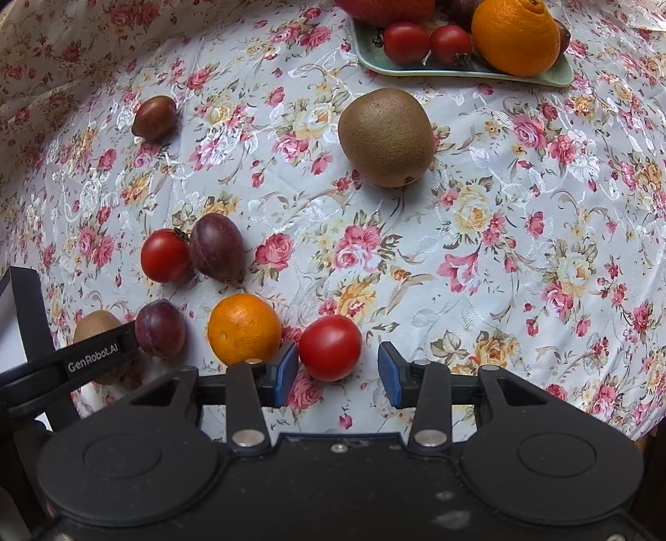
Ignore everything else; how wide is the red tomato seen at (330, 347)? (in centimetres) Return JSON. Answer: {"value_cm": 3.0}
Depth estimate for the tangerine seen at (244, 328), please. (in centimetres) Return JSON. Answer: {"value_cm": 14.3}
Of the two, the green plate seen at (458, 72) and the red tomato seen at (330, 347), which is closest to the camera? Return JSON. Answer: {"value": "red tomato"}
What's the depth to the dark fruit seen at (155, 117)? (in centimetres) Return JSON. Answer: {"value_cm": 17.6}
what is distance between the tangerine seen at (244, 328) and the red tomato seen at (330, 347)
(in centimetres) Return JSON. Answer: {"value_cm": 4.4}
